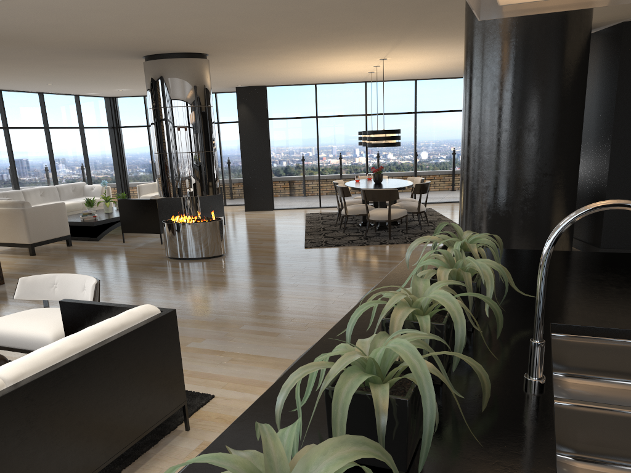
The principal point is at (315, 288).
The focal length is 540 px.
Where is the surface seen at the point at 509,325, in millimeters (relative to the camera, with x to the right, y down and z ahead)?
(577, 110, 1619)

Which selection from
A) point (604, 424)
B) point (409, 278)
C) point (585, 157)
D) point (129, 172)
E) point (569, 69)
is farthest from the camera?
point (129, 172)

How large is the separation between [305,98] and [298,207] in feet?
7.94

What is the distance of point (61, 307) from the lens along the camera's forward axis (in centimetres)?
326

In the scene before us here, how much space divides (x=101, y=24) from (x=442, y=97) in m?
8.57

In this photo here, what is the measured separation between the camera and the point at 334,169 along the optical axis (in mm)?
12478

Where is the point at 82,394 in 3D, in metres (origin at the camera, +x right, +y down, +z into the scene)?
(-1.03, 0.47, 2.40)

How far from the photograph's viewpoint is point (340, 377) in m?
0.90

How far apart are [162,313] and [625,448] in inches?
90.5

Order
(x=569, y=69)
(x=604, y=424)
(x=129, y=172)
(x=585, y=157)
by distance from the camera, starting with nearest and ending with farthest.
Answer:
1. (x=604, y=424)
2. (x=569, y=69)
3. (x=585, y=157)
4. (x=129, y=172)

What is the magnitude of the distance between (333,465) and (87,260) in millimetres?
8144

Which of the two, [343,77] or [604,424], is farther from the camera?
[343,77]

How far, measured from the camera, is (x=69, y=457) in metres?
2.36

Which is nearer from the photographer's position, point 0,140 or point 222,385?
point 222,385

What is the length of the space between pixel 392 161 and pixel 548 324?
11.3 metres

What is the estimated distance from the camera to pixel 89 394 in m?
2.44

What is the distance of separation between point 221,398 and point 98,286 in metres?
1.31

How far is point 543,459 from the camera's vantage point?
962mm

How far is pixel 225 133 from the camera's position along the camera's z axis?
13.4m

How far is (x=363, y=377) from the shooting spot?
91 centimetres

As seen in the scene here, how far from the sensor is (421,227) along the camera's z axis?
948 centimetres

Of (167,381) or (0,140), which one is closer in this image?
(167,381)

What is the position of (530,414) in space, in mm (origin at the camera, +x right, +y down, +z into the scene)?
(440, 258, 1115)
